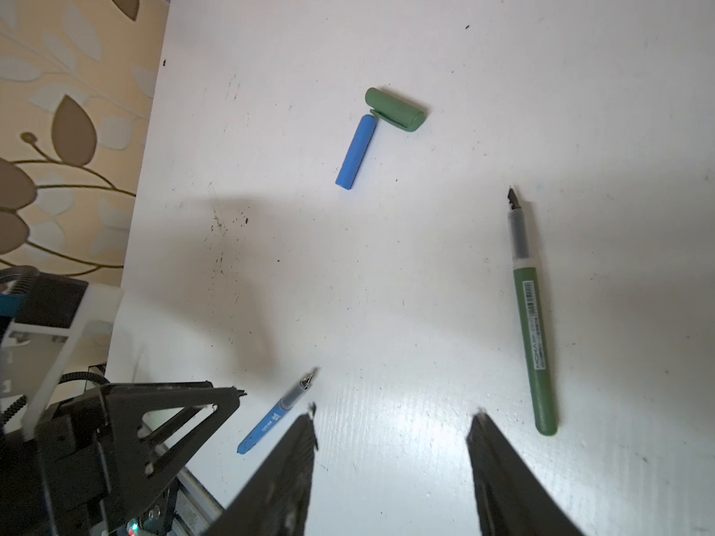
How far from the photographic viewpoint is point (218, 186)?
0.408m

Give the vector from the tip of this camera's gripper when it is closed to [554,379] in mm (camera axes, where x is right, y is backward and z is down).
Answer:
(93, -53, 7)

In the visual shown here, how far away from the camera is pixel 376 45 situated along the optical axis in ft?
0.832

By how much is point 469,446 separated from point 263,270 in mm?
241

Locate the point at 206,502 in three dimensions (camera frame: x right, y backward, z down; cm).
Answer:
(-3.1, -6.7, 4.5)

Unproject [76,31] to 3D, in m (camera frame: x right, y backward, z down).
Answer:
(-0.494, -0.587, -0.394)

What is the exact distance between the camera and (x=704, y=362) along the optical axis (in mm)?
112

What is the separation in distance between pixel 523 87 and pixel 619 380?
0.162 metres

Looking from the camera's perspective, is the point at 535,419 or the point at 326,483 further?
the point at 326,483

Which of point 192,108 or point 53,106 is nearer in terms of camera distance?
point 192,108

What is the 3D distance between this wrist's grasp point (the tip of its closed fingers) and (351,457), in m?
0.157

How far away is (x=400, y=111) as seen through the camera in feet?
0.712

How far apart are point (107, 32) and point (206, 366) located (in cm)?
64.7

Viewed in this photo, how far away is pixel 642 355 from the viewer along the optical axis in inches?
4.93

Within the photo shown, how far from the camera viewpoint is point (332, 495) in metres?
0.236

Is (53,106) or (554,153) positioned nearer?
(554,153)

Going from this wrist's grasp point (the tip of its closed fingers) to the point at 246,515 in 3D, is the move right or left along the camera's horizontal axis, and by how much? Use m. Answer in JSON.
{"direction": "left", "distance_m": 0.034}

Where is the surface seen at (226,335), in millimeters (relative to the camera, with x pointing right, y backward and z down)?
(-143, -356, 70)

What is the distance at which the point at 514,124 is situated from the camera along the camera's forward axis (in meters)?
0.173

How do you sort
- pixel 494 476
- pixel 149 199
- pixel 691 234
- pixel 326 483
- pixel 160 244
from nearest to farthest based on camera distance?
1. pixel 494 476
2. pixel 691 234
3. pixel 326 483
4. pixel 160 244
5. pixel 149 199

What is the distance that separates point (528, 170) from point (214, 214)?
371mm

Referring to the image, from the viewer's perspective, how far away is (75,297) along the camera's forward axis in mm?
220

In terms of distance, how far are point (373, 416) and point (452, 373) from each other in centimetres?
7.1

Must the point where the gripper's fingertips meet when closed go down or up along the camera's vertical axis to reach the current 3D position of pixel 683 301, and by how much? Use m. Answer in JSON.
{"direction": "up", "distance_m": 0.034}

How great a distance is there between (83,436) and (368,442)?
0.177 m

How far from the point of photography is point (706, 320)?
4.43 inches

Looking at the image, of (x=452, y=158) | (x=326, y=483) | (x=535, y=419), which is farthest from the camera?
(x=326, y=483)
